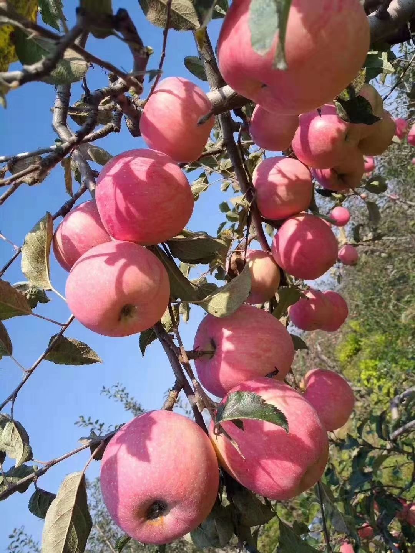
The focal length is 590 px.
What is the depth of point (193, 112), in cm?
41.8
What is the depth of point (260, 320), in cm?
43.3
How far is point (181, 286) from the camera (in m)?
0.45
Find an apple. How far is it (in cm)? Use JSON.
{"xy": [159, 476], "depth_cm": 35.7}
